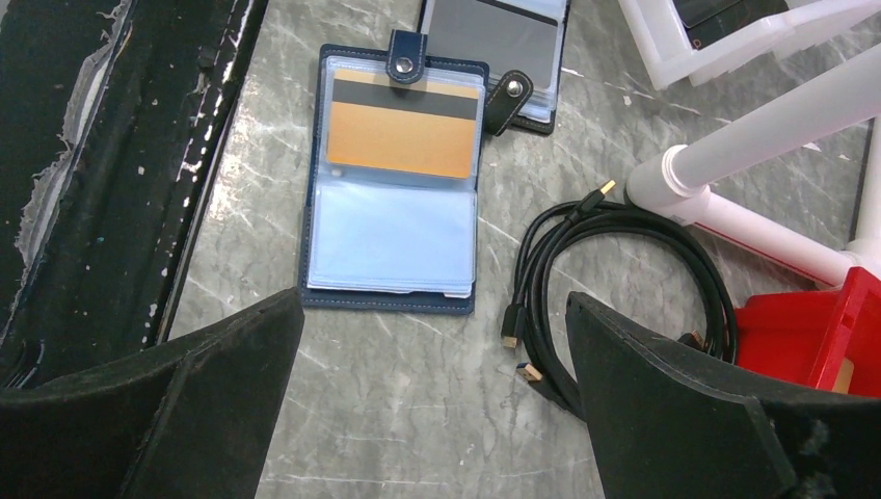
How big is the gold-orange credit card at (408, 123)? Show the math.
True size: about 8.8 cm
Edges: (329, 114), (477, 132)
Apparent size = sqrt((477 - 329)^2 + (132 - 114)^2) = 149 px
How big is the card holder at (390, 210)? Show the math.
True size: about 16.2 cm
Edges: (385, 309), (402, 31)
Apparent size = sqrt((402 - 385)^2 + (309 - 31)^2) = 279 px
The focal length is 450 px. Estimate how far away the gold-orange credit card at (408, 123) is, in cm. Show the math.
Distance from the camera = focal length * true size / apparent size = 450 * 8.8 / 149 = 26.6 cm
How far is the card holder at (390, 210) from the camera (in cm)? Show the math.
Distance from the camera = focal length * true size / apparent size = 450 * 16.2 / 279 = 26.1 cm
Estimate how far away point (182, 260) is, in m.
0.250
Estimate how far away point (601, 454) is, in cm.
11.6
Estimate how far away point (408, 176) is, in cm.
27.2
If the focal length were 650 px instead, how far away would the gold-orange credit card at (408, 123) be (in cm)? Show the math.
Distance from the camera = focal length * true size / apparent size = 650 * 8.8 / 149 = 38.4 cm
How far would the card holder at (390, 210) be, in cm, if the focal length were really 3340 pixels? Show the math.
Distance from the camera = focal length * true size / apparent size = 3340 * 16.2 / 279 = 193.9 cm
